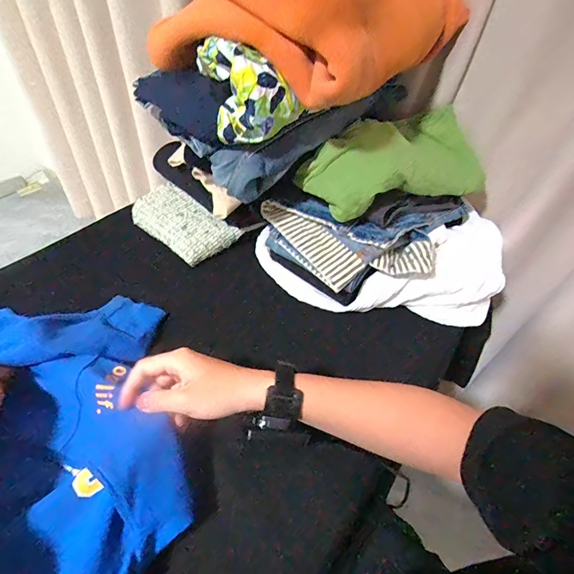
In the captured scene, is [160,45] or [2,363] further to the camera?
[160,45]

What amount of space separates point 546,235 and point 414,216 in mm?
255

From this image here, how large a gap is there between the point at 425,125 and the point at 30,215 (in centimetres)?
184.8

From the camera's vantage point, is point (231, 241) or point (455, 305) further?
point (231, 241)

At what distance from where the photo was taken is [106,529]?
0.331 meters

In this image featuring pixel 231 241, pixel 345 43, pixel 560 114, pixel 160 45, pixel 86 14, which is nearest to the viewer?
pixel 345 43

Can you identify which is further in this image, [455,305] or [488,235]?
[488,235]

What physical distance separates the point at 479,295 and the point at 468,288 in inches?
1.12

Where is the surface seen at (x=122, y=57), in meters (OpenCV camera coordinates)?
(-0.365, -0.509, 0.810)

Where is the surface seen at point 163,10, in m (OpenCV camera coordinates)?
(-0.229, -0.514, 0.678)

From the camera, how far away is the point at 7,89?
163.9 cm

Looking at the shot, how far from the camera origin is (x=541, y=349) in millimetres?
731

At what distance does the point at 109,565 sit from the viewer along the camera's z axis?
0.316 meters

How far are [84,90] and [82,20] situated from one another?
7.21 inches

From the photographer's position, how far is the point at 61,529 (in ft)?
1.062

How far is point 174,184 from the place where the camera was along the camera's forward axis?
0.668 m

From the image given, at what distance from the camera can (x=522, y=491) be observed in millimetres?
313

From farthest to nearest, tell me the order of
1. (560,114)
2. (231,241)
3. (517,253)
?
1. (517,253)
2. (231,241)
3. (560,114)

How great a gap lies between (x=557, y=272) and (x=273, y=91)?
584mm

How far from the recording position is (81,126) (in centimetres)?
107.1

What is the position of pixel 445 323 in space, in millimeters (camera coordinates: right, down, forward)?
(250, 57, 575)

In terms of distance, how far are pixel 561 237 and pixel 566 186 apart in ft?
0.365

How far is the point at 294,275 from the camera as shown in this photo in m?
0.584
